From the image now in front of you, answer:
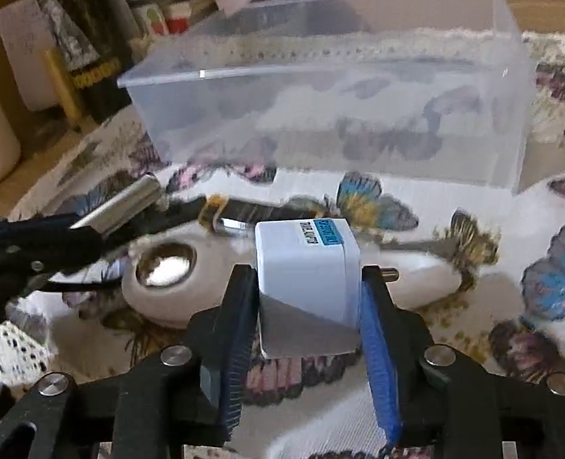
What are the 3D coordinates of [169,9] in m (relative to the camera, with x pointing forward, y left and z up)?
(0.380, 0.125, 0.231)

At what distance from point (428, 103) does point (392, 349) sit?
0.15 metres

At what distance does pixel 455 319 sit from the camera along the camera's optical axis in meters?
0.16

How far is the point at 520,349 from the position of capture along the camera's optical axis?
5.57 inches

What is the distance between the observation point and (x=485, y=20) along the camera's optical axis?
0.906ft

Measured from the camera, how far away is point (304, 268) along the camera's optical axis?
11.2 centimetres

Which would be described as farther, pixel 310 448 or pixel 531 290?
pixel 531 290

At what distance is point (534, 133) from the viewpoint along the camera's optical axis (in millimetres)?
229

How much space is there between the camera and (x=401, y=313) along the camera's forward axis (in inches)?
3.76

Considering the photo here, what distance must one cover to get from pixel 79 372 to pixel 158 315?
0.06m

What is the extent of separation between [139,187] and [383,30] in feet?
0.88

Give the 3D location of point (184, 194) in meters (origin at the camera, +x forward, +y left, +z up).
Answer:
(0.270, 0.066, 0.023)

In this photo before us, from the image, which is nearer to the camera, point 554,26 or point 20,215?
point 20,215

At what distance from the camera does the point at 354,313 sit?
0.12 m

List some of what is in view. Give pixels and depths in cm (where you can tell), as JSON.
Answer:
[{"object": "bottle", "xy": [69, 0], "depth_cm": 31.7}, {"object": "clear bin", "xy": [347, 99]}, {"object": "white plug", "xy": [307, 284], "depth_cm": 11.3}]

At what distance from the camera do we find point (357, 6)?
12.25 inches

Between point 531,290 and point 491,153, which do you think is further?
point 491,153

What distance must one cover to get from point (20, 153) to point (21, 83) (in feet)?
0.35
